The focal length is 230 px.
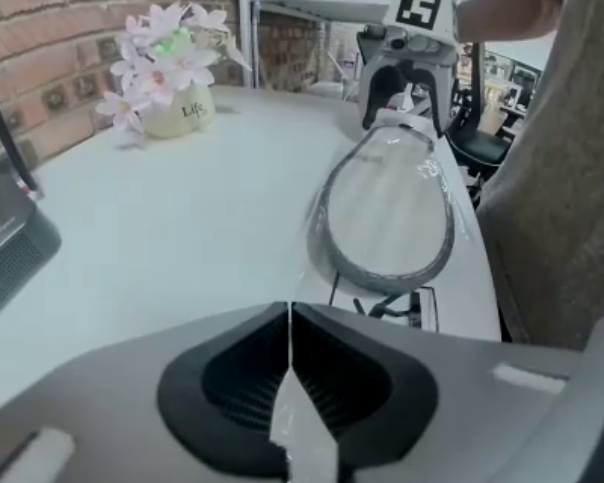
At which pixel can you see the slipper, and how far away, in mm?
(391, 206), 226 mm

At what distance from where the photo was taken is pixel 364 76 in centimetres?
26.8

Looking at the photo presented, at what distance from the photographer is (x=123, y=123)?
0.716 feet

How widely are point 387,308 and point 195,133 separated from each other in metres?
0.349

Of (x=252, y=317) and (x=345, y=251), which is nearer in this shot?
(x=252, y=317)

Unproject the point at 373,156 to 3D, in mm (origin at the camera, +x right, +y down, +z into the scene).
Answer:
(98, -111, 284)

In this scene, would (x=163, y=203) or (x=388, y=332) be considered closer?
(x=388, y=332)

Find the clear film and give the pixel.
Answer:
(310, 458)

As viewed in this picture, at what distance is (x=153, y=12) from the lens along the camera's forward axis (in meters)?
0.178

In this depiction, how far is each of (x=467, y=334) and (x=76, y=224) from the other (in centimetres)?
35.7

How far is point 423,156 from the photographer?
0.970ft

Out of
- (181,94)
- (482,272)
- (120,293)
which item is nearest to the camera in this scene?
(120,293)

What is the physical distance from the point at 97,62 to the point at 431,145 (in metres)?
0.610

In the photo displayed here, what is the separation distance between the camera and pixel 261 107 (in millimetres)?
398

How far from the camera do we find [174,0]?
278 millimetres

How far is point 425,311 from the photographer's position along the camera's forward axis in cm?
15.8

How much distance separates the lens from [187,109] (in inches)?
11.17

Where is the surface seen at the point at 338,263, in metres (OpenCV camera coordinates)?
(0.028, 0.017, 0.177)

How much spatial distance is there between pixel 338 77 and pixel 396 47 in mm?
1509
